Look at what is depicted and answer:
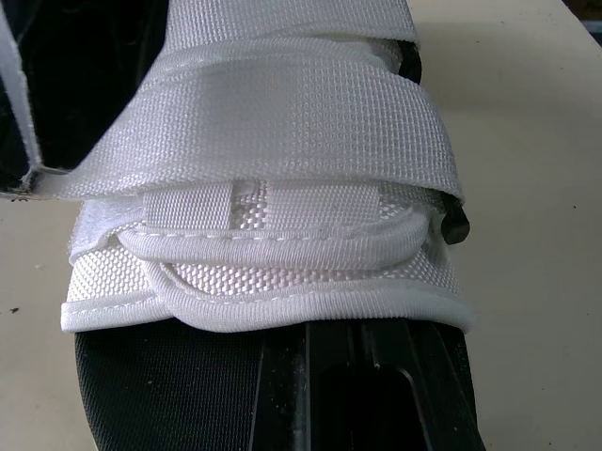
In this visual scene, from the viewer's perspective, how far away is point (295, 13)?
8.3 centimetres

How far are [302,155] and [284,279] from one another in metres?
0.02

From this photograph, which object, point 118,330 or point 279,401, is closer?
point 279,401

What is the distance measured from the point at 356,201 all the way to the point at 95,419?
76 mm

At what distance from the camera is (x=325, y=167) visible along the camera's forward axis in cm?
7.0

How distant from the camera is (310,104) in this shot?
0.07 metres

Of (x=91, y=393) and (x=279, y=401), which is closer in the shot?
(x=279, y=401)

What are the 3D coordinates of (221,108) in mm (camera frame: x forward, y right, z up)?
(73, -16, 23)

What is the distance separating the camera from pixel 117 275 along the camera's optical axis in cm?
8.2

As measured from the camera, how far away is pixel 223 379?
3.22 inches

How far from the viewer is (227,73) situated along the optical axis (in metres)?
0.07

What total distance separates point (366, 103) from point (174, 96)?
0.128 ft

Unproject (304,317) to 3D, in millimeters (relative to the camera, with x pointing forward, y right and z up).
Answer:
(64, 0, -16)

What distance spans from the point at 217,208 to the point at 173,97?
0.98 inches

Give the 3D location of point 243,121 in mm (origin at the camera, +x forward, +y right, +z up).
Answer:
(72, -12, 20)

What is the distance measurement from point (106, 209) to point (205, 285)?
1.21 inches

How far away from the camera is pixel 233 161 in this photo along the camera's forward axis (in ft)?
0.23

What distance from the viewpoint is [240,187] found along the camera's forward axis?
72 millimetres

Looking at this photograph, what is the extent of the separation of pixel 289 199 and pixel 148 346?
0.05 metres

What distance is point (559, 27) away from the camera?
209mm
